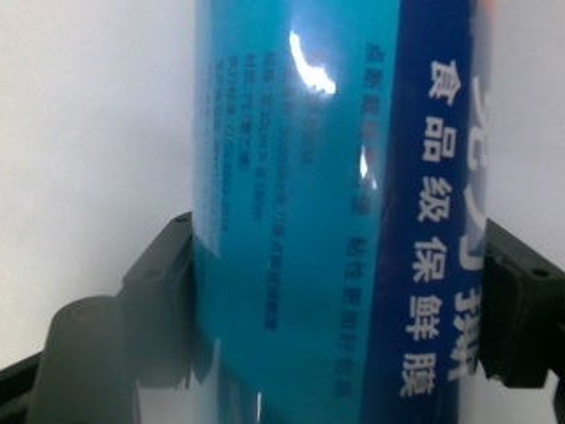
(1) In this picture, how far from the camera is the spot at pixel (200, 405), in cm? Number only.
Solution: 7.4
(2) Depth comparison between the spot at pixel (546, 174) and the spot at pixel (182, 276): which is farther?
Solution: spot at pixel (546, 174)
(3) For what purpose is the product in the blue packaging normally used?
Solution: It is normally used to wrap or cover food in order to keep it fresh.
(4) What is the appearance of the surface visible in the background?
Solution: A plain, whitish surface
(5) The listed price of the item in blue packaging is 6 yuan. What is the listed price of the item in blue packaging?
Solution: The listed price is 6 yuan.
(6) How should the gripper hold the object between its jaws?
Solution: Firmly but gently, without crushing it
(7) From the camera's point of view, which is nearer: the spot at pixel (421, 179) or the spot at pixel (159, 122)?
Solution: spot at pixel (421, 179)
